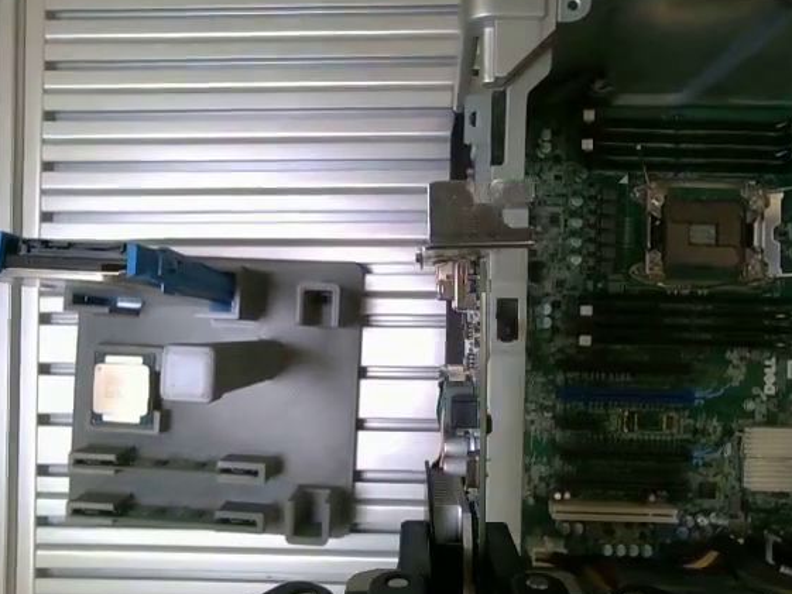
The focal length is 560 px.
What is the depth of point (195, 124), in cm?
42.7
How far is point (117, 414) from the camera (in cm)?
40.3
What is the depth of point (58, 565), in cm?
42.8
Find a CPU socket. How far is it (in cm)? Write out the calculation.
Position in the image: (702, 223)
Edge pixels: (647, 232), (754, 232)
Size in the image = 754 - 647 = 107 px
Physical size ≈ 7.5 cm
Depth = focal length × physical size / size in the image = 560 × 7.5 / 107 = 39.3 cm
